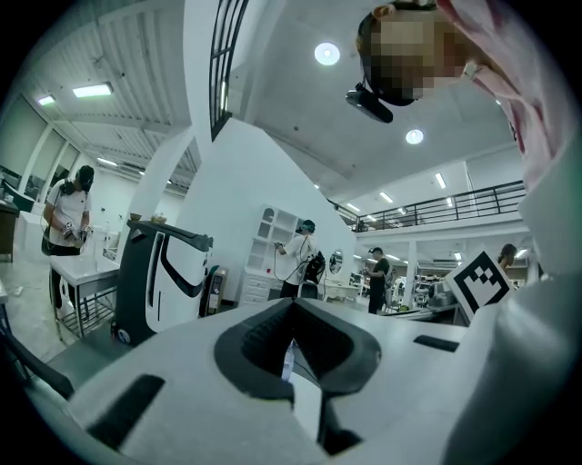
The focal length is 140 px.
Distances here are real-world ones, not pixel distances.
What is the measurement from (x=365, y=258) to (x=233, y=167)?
6594mm

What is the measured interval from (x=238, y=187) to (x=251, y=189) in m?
0.234

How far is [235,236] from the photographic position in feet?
7.273

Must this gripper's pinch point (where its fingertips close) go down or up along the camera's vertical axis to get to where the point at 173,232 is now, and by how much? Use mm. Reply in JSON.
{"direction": "up", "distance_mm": 47}

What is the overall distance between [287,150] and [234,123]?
4097 millimetres

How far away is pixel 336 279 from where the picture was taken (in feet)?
9.982

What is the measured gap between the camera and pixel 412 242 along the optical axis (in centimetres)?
341.2

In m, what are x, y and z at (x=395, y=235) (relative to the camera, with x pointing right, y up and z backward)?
(3.612, -0.158, -4.070)

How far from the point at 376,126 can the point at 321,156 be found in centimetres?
280.3

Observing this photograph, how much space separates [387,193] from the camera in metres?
6.362

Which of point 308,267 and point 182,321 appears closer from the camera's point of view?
point 182,321

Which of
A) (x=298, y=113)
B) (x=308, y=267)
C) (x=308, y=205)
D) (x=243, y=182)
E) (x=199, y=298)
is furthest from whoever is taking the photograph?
(x=298, y=113)

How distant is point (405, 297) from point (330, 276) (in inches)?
99.80

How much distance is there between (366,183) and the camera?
652.2cm

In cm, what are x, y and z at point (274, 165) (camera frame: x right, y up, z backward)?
(-34.1, 136.4, -267.8)

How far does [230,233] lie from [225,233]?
9.1 centimetres

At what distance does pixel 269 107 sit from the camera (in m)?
3.963

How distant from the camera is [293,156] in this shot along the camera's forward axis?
6.347 m

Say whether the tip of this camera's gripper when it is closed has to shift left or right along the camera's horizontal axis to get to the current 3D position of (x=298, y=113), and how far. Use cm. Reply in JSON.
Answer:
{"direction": "right", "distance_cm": 28.5}

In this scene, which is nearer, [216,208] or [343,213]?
[216,208]

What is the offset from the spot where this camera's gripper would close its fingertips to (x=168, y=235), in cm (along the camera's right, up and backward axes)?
(-87.6, 2.1, -67.7)

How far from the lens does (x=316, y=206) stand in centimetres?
299.1

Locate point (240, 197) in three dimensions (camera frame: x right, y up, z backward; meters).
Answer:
(-0.892, 0.601, -2.326)

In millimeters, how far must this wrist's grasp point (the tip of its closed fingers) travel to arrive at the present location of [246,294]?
1874

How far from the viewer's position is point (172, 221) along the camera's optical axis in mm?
3490

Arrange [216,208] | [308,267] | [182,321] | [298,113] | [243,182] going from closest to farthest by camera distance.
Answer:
[182,321] < [308,267] < [216,208] < [243,182] < [298,113]

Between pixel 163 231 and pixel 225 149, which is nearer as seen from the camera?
pixel 163 231
